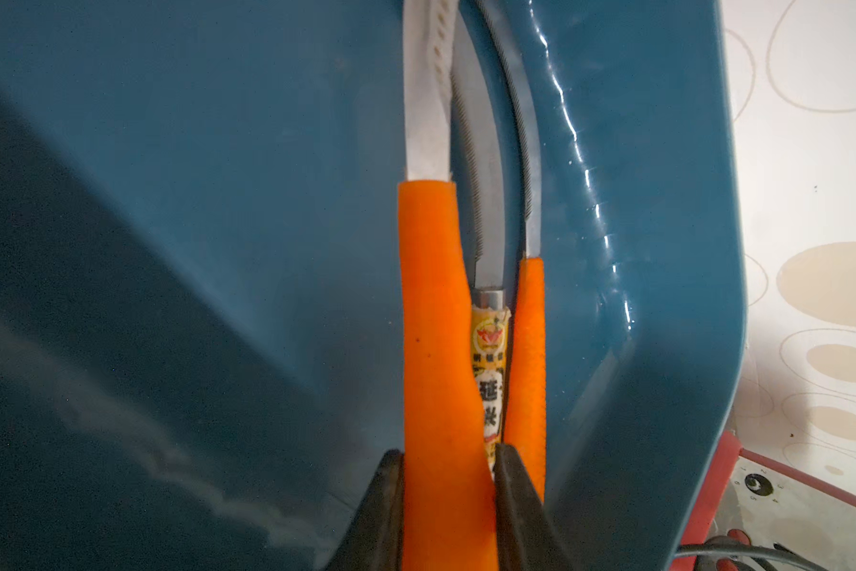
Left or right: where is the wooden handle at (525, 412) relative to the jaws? Right.
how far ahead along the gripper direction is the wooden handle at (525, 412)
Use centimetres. 5.7 cm.
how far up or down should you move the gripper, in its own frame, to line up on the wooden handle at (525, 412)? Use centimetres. 4.1 cm down.
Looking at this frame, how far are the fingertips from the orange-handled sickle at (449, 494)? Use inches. 0.8 in.
